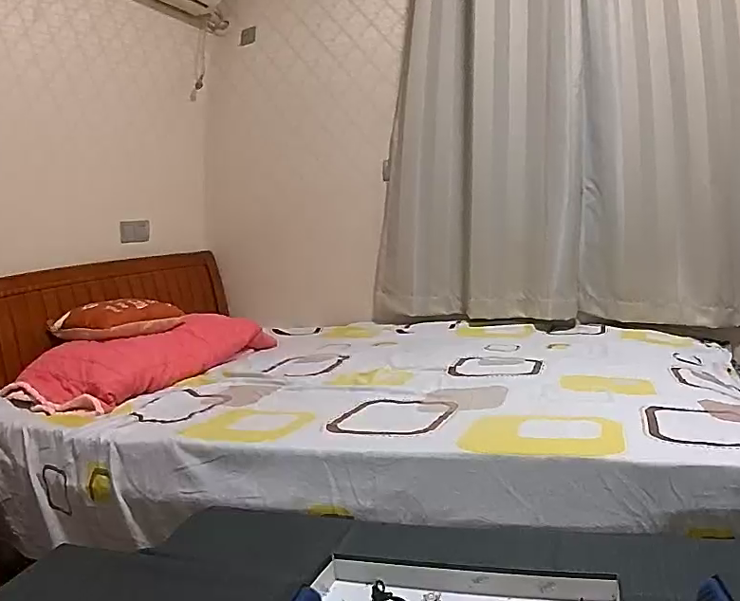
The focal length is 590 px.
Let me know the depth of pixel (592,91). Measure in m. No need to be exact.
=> 1.97 meters
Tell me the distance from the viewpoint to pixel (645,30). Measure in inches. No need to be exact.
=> 73 inches
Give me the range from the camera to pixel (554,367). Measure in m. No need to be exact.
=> 1.39 meters
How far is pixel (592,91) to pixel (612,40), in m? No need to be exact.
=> 0.23 meters
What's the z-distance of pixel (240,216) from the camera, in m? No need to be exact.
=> 2.63 meters
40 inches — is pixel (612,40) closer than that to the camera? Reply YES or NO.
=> NO
